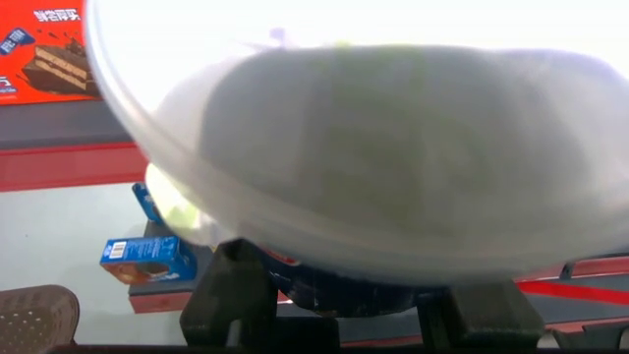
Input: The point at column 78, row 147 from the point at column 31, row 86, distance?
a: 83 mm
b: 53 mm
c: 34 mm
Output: a
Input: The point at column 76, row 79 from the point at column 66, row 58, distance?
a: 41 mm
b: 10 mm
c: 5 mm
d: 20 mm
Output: d
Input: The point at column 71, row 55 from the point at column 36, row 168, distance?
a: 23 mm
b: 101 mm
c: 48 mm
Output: b
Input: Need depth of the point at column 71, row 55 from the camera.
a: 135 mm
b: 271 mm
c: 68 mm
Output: b
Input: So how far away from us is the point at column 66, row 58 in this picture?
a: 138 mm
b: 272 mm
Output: b
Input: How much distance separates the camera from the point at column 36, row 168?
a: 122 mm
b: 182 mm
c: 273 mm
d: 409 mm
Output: c
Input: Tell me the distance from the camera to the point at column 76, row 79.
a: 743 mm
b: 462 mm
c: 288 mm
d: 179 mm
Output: c
